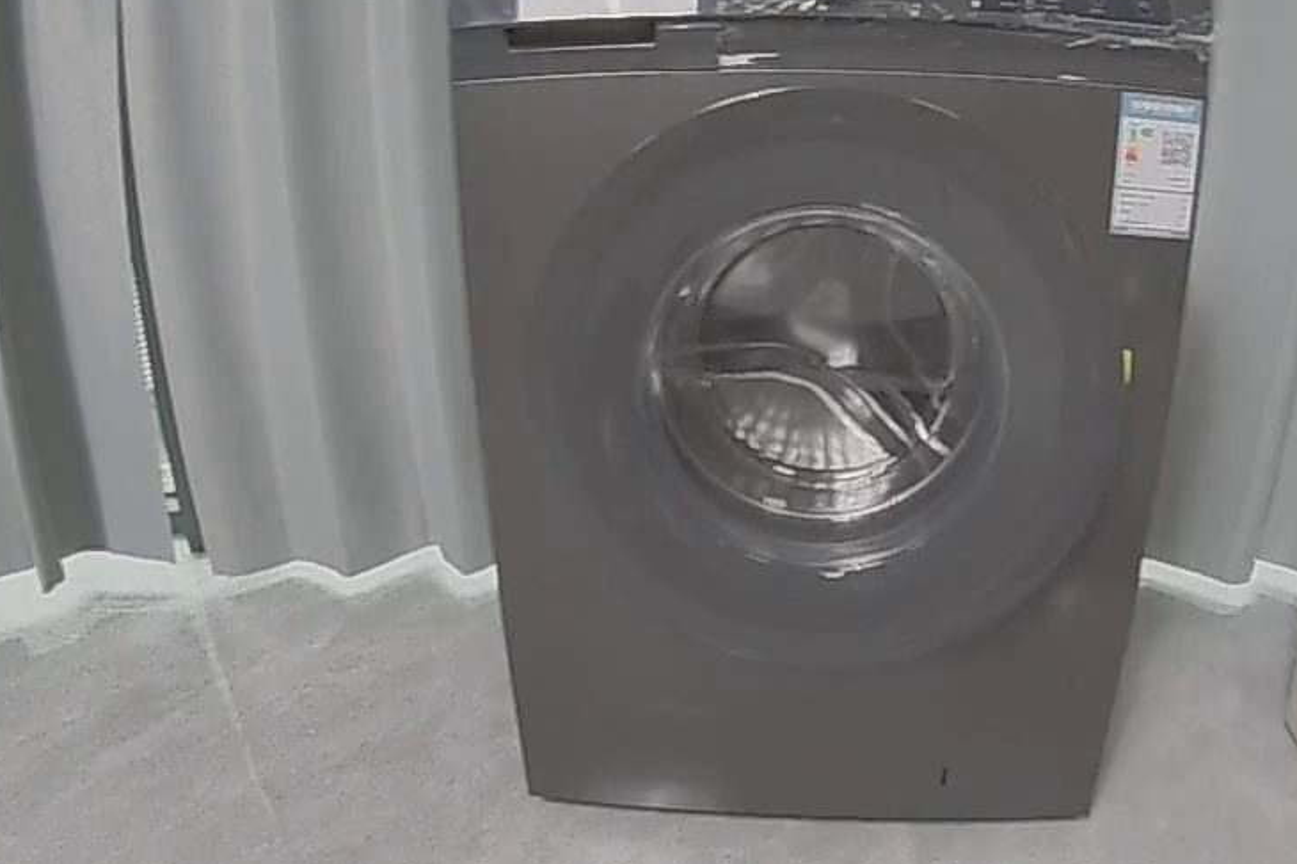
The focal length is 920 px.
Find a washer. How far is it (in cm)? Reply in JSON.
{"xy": [827, 201], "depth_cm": 69.0}
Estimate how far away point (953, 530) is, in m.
0.765
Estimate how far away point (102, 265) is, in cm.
117.6
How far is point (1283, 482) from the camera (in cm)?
137.6
